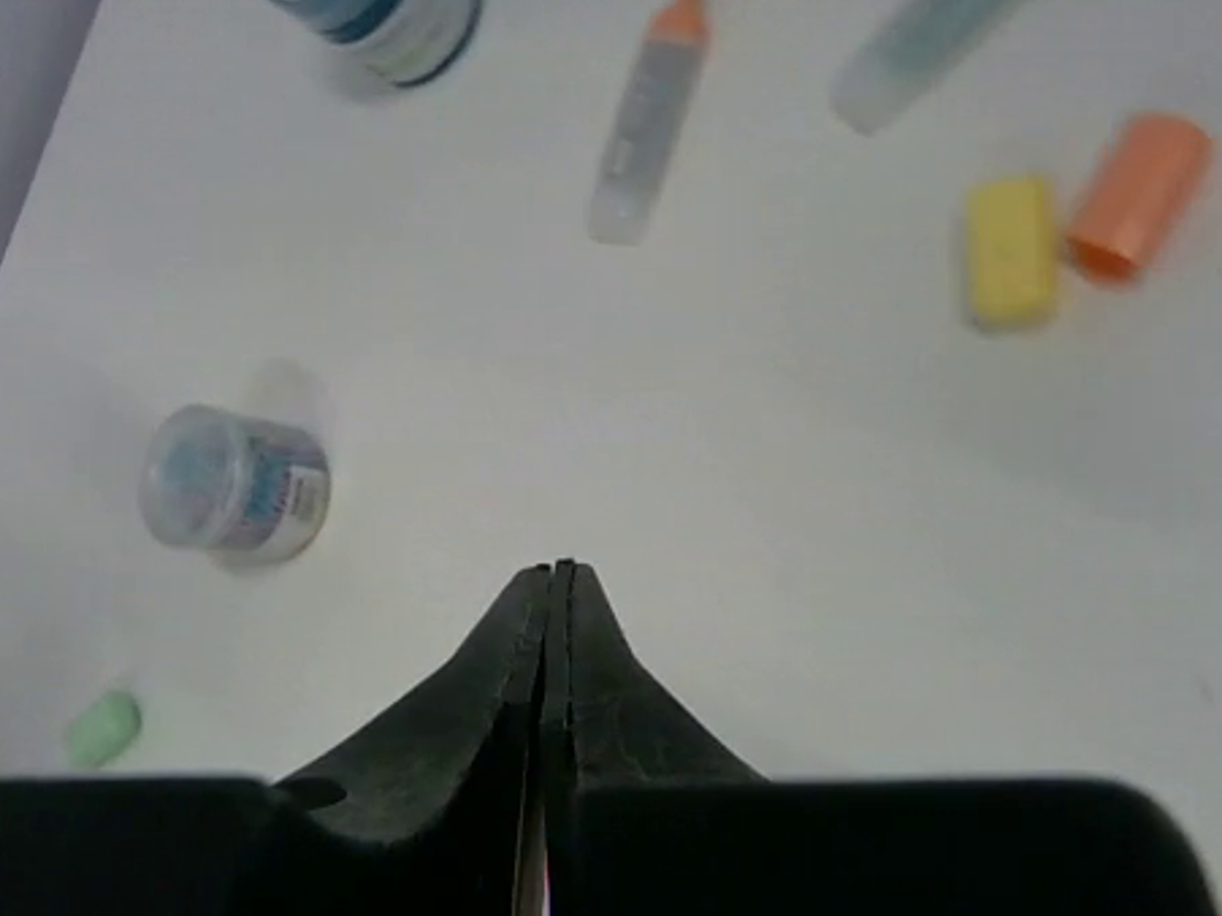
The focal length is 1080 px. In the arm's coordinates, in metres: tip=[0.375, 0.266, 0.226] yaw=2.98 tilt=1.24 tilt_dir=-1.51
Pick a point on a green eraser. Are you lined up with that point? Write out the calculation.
Green eraser: pixel (109, 724)
Going straight down, the gripper lands at: (942, 687)
Offset right in the picture ~ -0.376 m
Offset up in the picture ~ 0.002 m
Picture right, in the arm's axes = (cos(yaw), sin(yaw)) = (cos(2.98), sin(2.98)) = (-0.987, 0.161)
Picture up, in the arm's axes = (-sin(yaw), cos(yaw)) = (-0.161, -0.987)
Move = offset right * picture right + offset up * picture up = -0.376 * (-0.987, 0.161) + 0.002 * (-0.161, -0.987) = (0.371, -0.063) m
Goal = tip + move = (0.375, 0.266) + (0.371, -0.063) = (0.746, 0.203) m
Distance to move = sqrt(0.371**2 + (-0.063)**2) = 0.376 m
Lined up (within 0.02 m)? 0.376 >= 0.02, so no
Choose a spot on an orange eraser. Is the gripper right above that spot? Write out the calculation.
Orange eraser: pixel (1150, 172)
Going straight down, the gripper lands at: (942, 687)
Offset right in the picture ~ 0.076 m
Offset up in the picture ~ 0.129 m
Picture right, in the arm's axes = (cos(yaw), sin(yaw)) = (cos(2.98), sin(2.98)) = (-0.987, 0.161)
Picture up, in the arm's axes = (-sin(yaw), cos(yaw)) = (-0.161, -0.987)
Move = offset right * picture right + offset up * picture up = 0.076 * (-0.987, 0.161) + 0.129 * (-0.161, -0.987) = (-0.096, -0.115) m
Goal = tip + move = (0.375, 0.266) + (-0.096, -0.115) = (0.279, 0.151) m
Distance to move = sqrt((-0.096)**2 + (-0.115)**2) = 0.150 m
Lined up (within 0.02 m)? 0.150 >= 0.02, so no
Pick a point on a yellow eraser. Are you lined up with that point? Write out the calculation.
Yellow eraser: pixel (1012, 231)
Going straight down, the gripper lands at: (942, 687)
Offset right in the picture ~ 0.040 m
Offset up in the picture ~ 0.123 m
Picture right, in the arm's axes = (cos(yaw), sin(yaw)) = (cos(2.98), sin(2.98)) = (-0.987, 0.161)
Picture up, in the arm's axes = (-sin(yaw), cos(yaw)) = (-0.161, -0.987)
Move = offset right * picture right + offset up * picture up = 0.040 * (-0.987, 0.161) + 0.123 * (-0.161, -0.987) = (-0.059, -0.115) m
Goal = tip + move = (0.375, 0.266) + (-0.059, -0.115) = (0.316, 0.151) m
Distance to move = sqrt((-0.059)**2 + (-0.115)**2) = 0.129 m
Lined up (within 0.02 m)? 0.129 >= 0.02, so no
